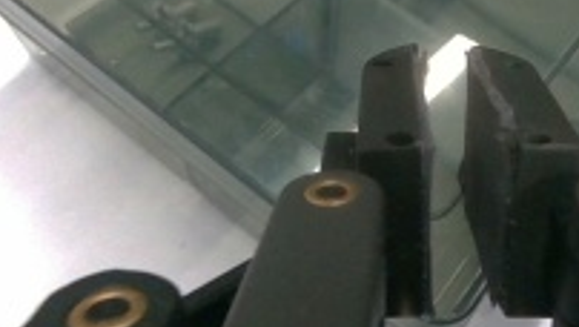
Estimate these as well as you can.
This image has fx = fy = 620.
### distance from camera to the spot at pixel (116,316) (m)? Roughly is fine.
0.07

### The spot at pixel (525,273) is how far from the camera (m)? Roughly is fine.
0.08

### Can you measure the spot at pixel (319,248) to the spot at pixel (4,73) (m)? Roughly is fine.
0.13

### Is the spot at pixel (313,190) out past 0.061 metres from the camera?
yes

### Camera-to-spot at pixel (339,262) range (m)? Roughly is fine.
0.07

